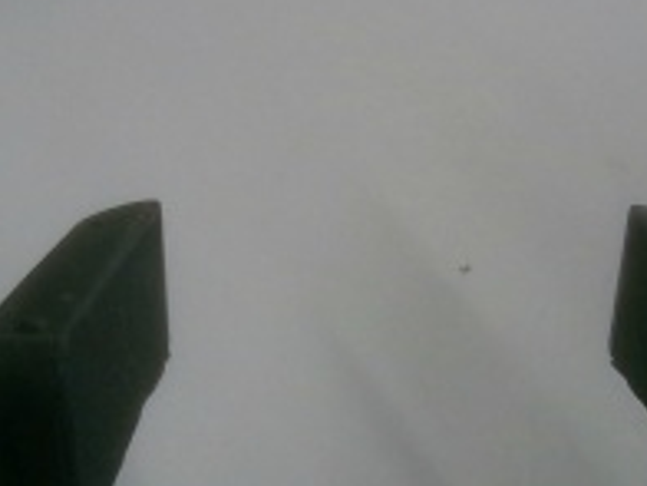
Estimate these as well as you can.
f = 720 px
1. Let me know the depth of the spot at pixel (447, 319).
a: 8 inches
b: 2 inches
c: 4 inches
a
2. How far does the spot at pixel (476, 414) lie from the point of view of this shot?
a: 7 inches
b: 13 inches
a
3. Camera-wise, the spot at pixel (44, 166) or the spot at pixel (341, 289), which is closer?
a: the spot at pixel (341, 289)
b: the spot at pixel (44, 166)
a
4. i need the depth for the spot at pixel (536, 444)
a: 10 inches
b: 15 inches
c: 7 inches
c
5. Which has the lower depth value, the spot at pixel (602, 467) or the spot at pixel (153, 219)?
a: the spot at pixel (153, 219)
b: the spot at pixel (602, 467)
a
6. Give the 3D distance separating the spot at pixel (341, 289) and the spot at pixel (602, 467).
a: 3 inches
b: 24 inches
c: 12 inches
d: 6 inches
a
